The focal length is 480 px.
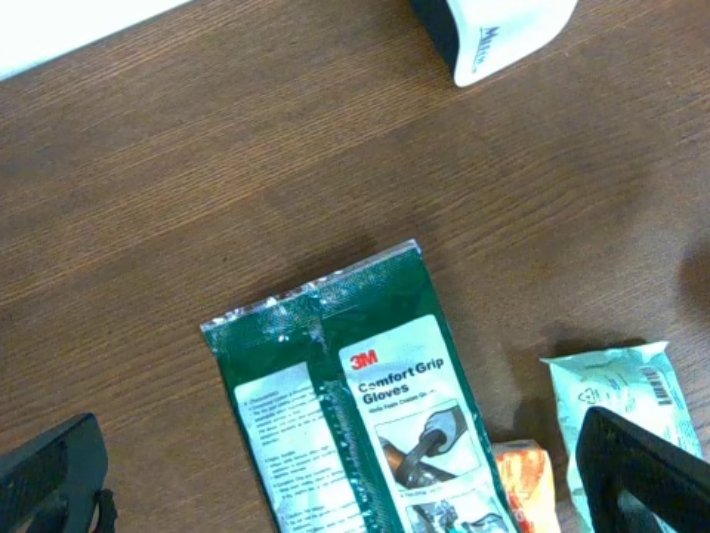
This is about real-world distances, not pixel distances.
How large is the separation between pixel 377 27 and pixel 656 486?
33.3cm

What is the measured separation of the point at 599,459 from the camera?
3.42 inches

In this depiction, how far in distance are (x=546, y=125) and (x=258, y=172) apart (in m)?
0.198

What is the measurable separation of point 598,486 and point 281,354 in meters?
0.216

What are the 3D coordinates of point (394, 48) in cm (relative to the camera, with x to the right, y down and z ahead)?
(2.7, -15.2, 33.4)

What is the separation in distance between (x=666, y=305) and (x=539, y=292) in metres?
0.083

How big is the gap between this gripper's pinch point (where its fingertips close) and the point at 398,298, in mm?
186

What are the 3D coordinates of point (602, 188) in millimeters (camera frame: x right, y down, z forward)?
(165, -52, 323)

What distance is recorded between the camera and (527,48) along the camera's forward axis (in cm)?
32.4

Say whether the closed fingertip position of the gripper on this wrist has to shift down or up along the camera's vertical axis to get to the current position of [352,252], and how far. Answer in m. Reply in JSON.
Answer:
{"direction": "up", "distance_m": 0.043}

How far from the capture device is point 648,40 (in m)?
0.339

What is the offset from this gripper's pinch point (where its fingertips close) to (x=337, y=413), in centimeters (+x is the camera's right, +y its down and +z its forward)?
(-0.7, 5.0, 18.0)

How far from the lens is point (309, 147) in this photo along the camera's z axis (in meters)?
0.323

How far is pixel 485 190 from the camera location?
0.321 metres

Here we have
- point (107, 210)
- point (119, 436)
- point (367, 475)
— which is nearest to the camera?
point (367, 475)

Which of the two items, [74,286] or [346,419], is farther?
[74,286]

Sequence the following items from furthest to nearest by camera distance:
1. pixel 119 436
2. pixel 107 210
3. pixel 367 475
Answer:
pixel 107 210 → pixel 119 436 → pixel 367 475

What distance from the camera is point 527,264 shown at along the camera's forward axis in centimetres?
31.5

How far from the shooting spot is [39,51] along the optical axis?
0.321 metres

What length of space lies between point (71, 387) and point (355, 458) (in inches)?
7.24

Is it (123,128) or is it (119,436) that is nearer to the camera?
(119,436)

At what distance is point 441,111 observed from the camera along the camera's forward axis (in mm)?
329

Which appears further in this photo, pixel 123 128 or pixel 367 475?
pixel 123 128

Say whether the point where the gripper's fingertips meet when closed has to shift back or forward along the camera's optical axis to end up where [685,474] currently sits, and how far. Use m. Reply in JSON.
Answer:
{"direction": "back", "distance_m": 0.028}

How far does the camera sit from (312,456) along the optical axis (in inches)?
10.85

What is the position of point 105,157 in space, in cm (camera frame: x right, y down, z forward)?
(-16.8, -7.3, 31.9)

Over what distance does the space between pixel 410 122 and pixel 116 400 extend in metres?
0.263
